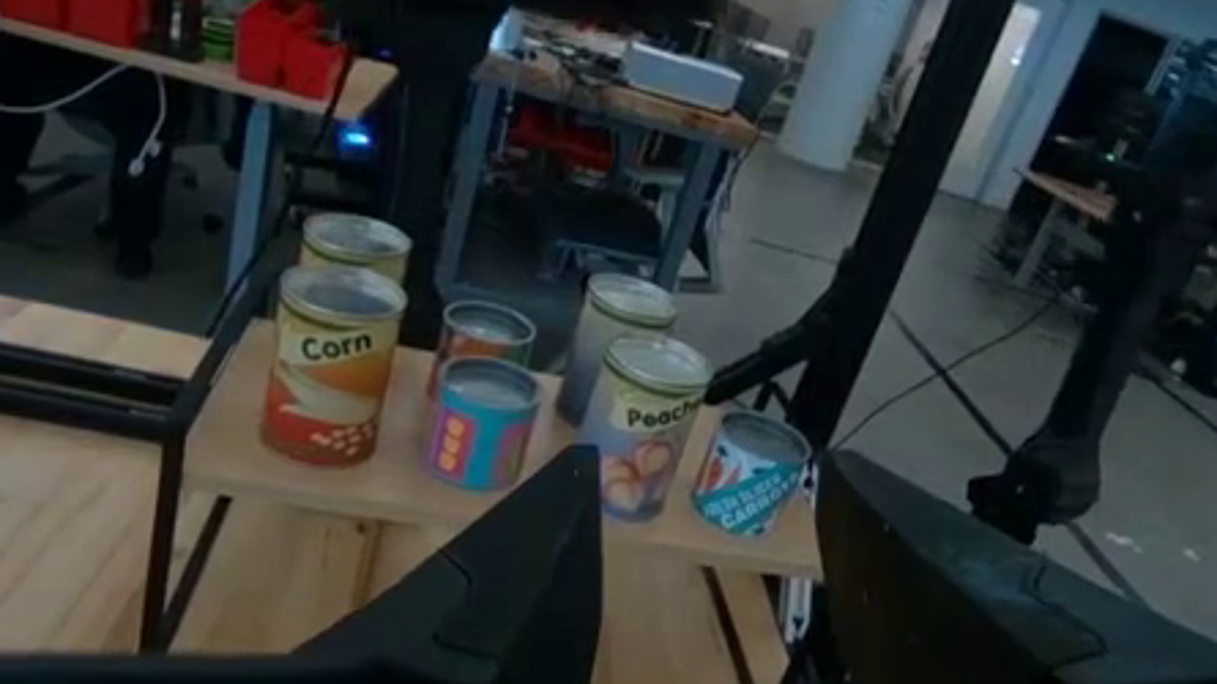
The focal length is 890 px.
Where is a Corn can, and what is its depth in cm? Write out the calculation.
Pixel: (335, 365)
Edge pixels: (314, 464), (346, 267)
Apparent span = sqrt((346 - 314)^2 + (464 - 267)^2) = 200 px
Actual span ≈ 11.3 cm
Distance = focal length * actual span / apparent span = 890 * 11.3 / 200 = 50.3 cm
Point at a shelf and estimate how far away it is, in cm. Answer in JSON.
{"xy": [356, 482], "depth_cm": 50.5}
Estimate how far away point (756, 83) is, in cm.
240.7
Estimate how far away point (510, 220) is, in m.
2.879
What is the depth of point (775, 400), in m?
0.766
